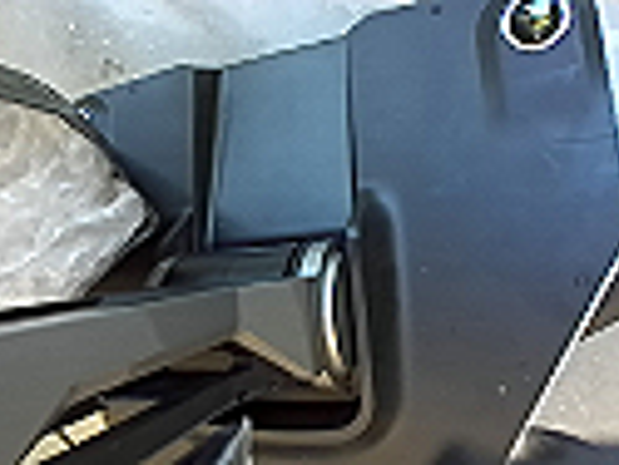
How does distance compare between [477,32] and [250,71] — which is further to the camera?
[250,71]

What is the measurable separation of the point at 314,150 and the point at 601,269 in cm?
29.2

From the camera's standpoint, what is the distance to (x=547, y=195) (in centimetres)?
36.1

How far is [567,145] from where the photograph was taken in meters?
0.36

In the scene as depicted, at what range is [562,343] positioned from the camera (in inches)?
13.36

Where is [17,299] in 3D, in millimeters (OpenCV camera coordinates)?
(-209, 48, 330)

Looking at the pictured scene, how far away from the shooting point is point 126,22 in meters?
0.96

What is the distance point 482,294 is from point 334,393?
15.4cm

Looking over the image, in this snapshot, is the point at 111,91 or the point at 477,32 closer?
the point at 477,32

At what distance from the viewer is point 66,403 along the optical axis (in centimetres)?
18.0

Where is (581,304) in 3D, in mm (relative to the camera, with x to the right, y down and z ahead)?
(213, 56, 340)

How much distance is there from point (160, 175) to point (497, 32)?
38.4 centimetres

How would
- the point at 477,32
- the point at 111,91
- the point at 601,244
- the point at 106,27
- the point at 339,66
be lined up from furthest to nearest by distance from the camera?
the point at 106,27 > the point at 111,91 > the point at 339,66 > the point at 477,32 > the point at 601,244

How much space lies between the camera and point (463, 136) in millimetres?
396

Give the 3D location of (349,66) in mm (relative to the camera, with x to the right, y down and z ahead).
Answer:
(41, -172, 462)

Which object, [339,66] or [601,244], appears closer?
[601,244]

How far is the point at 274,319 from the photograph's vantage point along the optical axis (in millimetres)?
294

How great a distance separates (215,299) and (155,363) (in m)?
0.05

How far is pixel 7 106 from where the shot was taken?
0.33m

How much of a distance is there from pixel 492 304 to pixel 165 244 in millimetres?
338

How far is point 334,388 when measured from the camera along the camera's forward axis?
0.38 meters

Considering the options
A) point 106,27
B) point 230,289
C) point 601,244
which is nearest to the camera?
point 230,289

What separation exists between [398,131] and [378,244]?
112 mm
